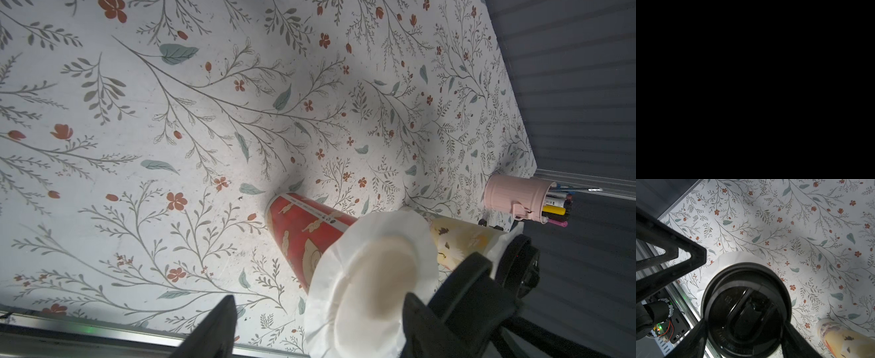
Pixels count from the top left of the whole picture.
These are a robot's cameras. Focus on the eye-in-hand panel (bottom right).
**the depth at pixel x=799, y=213?**
32.5 cm

**How far is pixel x=787, y=340 from me, looking through this camera?**
8.6 cm

**Does the gap between the lens and pixel x=805, y=345 exceed 17 cm? Return a boolean.**
false

**Pixel x=751, y=189 — depth?**
32.9 cm

**How far does the camera sit from pixel x=734, y=222?**
32.2 cm

**Give an estimate of the distance between pixel x=734, y=222 and pixel x=805, y=345.**
33.2 cm

**Does pixel x=710, y=339 fall at a range of less than 20 cm from the camera? Return a boolean.**
true

**Would you say pixel x=804, y=328 lies more than 64 cm from where the camera is? Return a boolean.**
false

